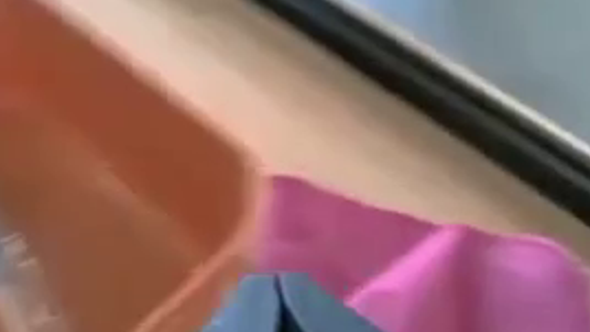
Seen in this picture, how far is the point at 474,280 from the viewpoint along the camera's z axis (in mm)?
307

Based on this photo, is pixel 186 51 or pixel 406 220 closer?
pixel 406 220

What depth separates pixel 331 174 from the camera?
0.352 meters

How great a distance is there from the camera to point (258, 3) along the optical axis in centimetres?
42.1

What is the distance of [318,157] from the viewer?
358 millimetres

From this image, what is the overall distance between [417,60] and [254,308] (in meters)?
0.310

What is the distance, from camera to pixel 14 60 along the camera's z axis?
1.138 feet

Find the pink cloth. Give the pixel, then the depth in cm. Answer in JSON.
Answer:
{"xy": [467, 308], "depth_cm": 30.1}

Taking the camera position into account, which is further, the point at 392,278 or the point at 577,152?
the point at 577,152

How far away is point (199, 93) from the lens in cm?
37.7

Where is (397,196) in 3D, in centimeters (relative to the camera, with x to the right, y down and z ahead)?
(4.8, 1.5, 34.7)

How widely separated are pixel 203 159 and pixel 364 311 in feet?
0.290

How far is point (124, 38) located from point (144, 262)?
14.9 cm

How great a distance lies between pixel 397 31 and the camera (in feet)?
1.291

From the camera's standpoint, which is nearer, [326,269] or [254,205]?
[254,205]

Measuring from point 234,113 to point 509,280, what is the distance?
15.6 cm

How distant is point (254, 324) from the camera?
0.277 feet

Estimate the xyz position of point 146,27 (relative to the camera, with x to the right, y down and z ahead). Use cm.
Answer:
(-8.6, -7.9, 40.2)
